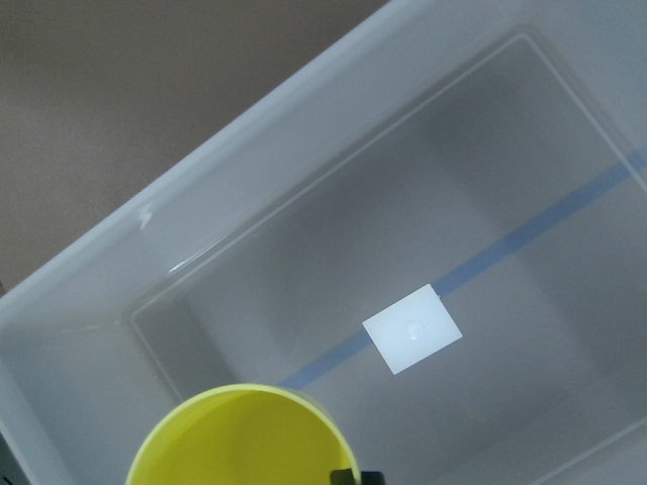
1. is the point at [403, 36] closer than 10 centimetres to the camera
No
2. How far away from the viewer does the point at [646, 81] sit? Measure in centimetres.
~24.7 centimetres
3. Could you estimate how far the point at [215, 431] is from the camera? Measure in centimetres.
~23.0 centimetres
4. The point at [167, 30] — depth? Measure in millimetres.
~300 millimetres
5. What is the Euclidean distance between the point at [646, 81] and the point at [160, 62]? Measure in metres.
~0.282 metres
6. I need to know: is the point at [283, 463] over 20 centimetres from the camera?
Yes
